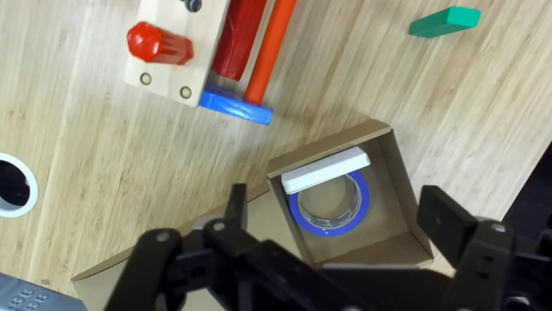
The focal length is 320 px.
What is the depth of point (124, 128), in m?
0.420
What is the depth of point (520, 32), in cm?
38.3
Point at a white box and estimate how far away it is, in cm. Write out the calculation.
Pixel: (325, 170)
Edge pixels: (283, 185), (367, 154)
Size in pixels = √((367 − 283)² + (185 − 154)²) = 90 px
Real size ≈ 9.2 cm
Distance = focal length × real size ÷ size in pixels = 320 × 9.2 ÷ 90 = 32.7 cm
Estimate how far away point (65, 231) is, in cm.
45.8
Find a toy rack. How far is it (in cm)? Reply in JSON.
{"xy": [205, 43], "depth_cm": 27.8}
